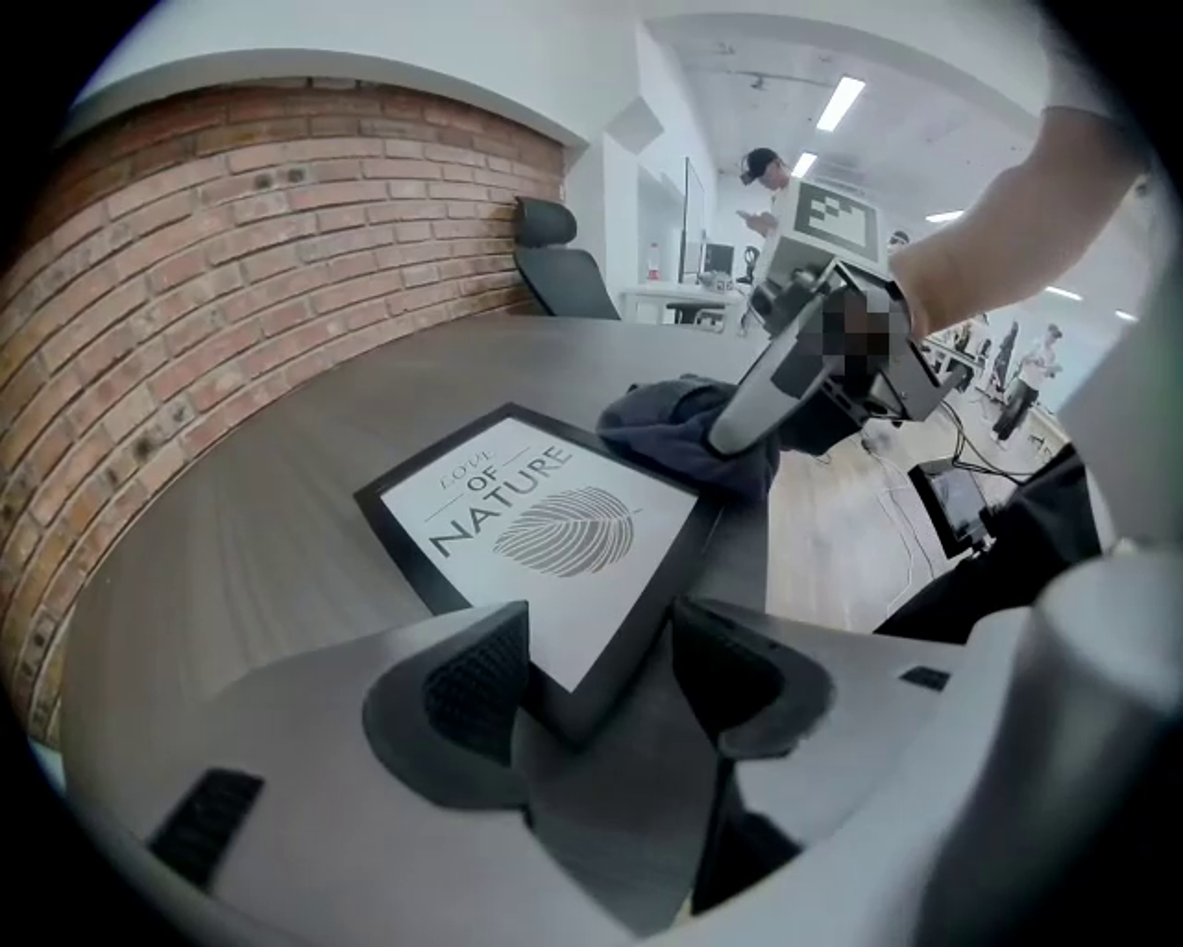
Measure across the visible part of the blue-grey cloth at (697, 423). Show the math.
Actual size ≈ 6.3 cm
Endpoints: (675, 475), (715, 381)
Size in the image = sqrt((715 - 675)^2 + (475 - 381)^2) = 102 px
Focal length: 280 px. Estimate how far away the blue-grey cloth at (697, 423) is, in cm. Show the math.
Depth = focal length * actual size / size in the image = 280 * 6.3 / 102 = 17.3 cm
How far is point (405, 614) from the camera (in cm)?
11.2
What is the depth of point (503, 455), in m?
0.20
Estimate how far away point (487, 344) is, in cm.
47.4
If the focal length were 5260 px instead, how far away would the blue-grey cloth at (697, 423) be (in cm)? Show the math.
Depth = focal length * actual size / size in the image = 5260 * 6.3 / 102 = 324.9 cm
